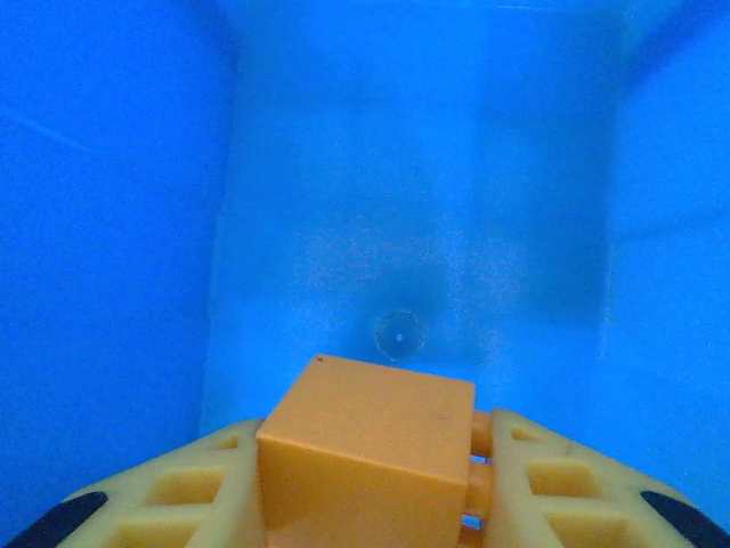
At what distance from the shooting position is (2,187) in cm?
7.7

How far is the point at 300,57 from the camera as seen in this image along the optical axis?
0.15 m

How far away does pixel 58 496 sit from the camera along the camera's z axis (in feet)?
0.31

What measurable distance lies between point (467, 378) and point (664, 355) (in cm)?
5.5

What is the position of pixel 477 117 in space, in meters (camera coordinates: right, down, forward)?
(0.036, -0.051, 0.144)

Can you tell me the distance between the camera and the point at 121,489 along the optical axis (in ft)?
0.21

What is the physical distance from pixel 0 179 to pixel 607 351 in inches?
6.22

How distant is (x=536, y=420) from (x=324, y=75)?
0.13 meters

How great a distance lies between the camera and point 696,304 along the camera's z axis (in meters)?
0.11

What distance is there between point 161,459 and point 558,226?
0.13 meters

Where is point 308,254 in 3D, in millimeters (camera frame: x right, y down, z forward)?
(-19, -7, 147)

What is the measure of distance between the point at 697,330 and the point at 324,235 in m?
0.11

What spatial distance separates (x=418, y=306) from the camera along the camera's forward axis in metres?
0.14

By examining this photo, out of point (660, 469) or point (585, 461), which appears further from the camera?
point (660, 469)

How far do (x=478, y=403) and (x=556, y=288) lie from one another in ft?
0.14

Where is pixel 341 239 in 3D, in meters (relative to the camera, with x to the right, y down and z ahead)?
(-0.008, -0.012, 0.146)

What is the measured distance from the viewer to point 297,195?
0.483 ft

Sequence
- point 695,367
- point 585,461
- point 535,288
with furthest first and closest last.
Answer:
point 535,288, point 695,367, point 585,461

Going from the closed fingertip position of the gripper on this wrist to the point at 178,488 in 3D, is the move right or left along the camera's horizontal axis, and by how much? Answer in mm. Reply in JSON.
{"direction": "left", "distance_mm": 32}

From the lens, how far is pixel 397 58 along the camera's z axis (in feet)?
0.48

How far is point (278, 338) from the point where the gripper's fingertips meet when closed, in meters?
0.06

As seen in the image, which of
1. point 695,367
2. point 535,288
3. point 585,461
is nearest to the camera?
point 585,461

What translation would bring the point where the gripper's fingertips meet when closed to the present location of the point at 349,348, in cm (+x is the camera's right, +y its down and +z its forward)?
(-0.7, -1.1, 5.1)

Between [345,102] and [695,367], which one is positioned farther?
[345,102]

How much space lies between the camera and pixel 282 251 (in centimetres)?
14.7

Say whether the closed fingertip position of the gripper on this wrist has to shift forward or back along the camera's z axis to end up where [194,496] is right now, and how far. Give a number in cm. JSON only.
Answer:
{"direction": "back", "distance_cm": 2.1}

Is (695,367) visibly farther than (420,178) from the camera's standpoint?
No
